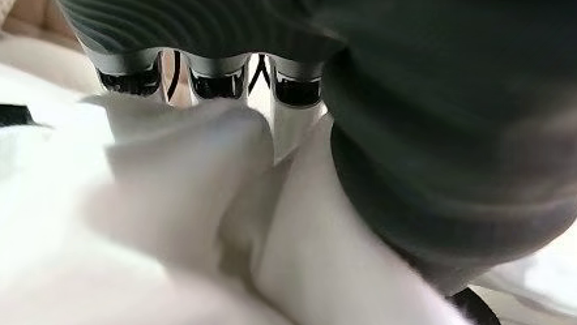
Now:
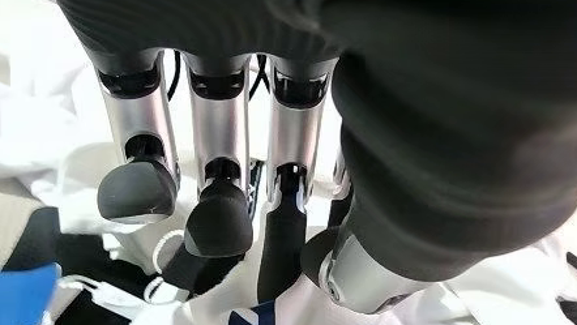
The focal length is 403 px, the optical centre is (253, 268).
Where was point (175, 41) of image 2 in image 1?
on the gripper
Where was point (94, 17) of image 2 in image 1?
on the gripper
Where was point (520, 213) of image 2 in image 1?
on the gripper
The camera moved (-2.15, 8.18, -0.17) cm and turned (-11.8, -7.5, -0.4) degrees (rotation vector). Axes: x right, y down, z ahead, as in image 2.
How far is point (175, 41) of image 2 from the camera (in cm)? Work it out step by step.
In image 1: it moves with the camera, so can't triangulate
Depth ≈ 7.5 cm
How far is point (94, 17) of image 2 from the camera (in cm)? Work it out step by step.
In image 1: it moves with the camera, so can't triangulate
Depth ≈ 7.1 cm
